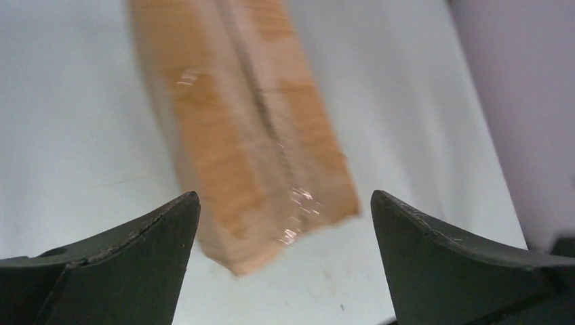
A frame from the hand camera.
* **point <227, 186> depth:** 225 millimeters
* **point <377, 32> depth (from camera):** 649 millimeters
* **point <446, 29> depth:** 763 millimeters
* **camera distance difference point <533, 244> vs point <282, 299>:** 307 millimeters
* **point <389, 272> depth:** 124 millimeters
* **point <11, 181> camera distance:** 335 millimeters
